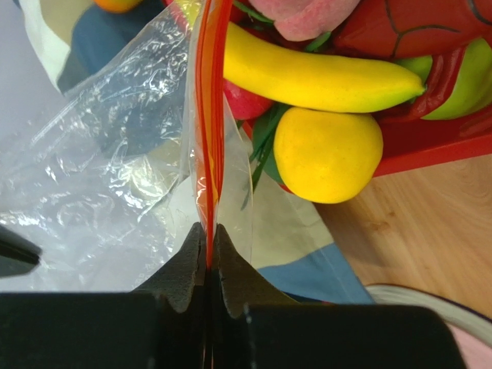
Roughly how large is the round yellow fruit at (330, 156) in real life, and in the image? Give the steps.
True span ~ 7.5 cm
Edge pixels: (273, 151), (379, 162)
Span in pixels = sqrt((379 - 273)**2 + (162 - 151)**2) = 107 px
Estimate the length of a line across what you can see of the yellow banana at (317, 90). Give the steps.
True span ~ 3.5 cm
Edge pixels: (313, 109), (327, 55)
Span in pixels = sqrt((327 - 313)**2 + (109 - 55)**2) = 56 px
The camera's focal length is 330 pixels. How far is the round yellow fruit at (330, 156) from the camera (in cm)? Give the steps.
Depth = focal length * true span / span in pixels = 330 * 7.5 / 107 = 23.1 cm
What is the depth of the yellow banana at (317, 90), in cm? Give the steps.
Depth = focal length * true span / span in pixels = 330 * 3.5 / 56 = 20.6 cm
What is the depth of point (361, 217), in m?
0.418
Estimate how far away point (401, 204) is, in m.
0.363
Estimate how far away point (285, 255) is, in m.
0.395
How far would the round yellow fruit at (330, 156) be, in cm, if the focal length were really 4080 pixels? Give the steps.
Depth = focal length * true span / span in pixels = 4080 * 7.5 / 107 = 286.0 cm
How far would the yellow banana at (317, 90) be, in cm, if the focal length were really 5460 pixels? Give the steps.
Depth = focal length * true span / span in pixels = 5460 * 3.5 / 56 = 341.2 cm
